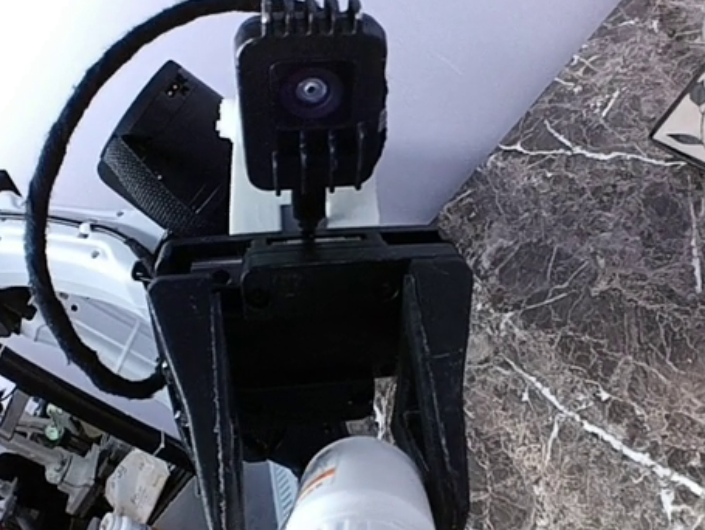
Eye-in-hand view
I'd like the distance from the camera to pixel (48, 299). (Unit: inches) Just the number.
6
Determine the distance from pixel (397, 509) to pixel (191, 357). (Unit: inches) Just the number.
3
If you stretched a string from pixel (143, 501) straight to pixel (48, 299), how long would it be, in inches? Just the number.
33
